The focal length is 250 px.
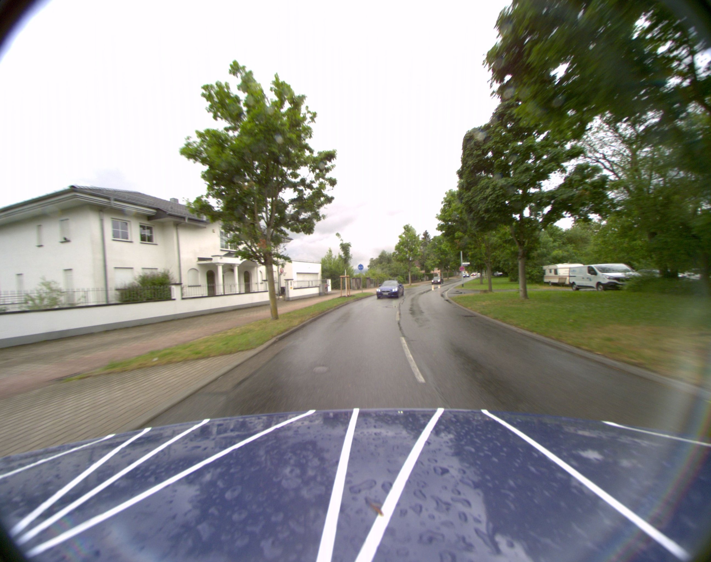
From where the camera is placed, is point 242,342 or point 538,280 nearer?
point 242,342

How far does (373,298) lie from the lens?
65.5ft

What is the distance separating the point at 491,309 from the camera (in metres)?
11.2

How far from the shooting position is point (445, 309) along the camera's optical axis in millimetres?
12971

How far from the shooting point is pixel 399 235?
42794 mm

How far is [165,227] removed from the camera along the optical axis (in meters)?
16.9

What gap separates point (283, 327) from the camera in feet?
29.0

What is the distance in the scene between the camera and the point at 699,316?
7103mm

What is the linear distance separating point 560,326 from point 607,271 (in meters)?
15.6

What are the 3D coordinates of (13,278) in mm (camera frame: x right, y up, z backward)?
(-22977, 380, -16715)

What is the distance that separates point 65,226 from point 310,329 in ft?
56.0

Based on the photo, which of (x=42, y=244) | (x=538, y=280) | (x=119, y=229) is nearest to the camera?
(x=42, y=244)

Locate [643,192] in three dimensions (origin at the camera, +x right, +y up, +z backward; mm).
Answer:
(13276, 4218, -11578)

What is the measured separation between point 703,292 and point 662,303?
3.01 m

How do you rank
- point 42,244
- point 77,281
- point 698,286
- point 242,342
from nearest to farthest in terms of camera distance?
point 242,342 → point 698,286 → point 77,281 → point 42,244

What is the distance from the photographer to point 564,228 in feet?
172

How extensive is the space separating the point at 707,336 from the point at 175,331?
611 inches

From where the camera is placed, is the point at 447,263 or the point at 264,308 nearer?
the point at 264,308

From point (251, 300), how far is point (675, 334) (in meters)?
17.9

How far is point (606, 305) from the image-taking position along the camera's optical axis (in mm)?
9801

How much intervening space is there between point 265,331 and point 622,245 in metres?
44.6

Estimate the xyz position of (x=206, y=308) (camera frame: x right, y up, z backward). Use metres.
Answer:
(-8.24, -1.36, -13.68)

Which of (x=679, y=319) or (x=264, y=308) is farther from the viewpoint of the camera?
(x=264, y=308)
